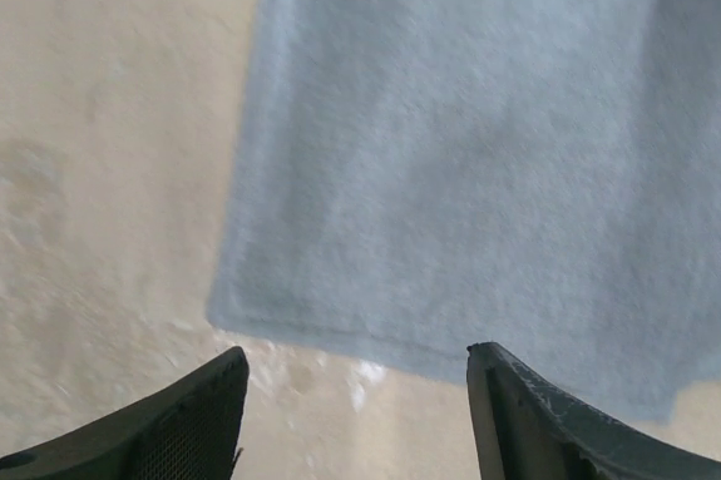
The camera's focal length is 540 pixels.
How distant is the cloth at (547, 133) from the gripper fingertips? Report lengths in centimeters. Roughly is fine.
Distance is 15 centimeters.
